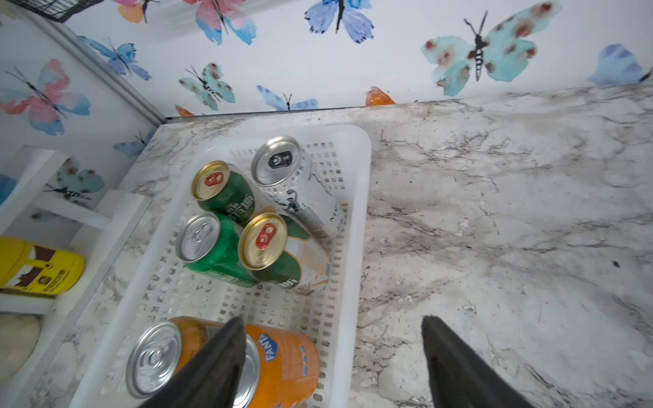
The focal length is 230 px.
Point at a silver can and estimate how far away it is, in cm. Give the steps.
Location: (286, 176)
Endpoints: (281, 206), (318, 173)
Apparent span = √((318 − 281)² + (206 − 173)²) = 50 px
Physical span ≈ 4.8 cm
Depth = focal length × physical span ÷ apparent span = 230 × 4.8 ÷ 50 = 22.1 cm
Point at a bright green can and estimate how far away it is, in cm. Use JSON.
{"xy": [209, 234], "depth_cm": 24.5}
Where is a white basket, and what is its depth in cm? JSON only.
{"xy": [168, 292], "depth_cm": 28.2}
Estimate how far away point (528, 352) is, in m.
0.217
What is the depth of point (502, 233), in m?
0.268
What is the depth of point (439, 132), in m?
0.358
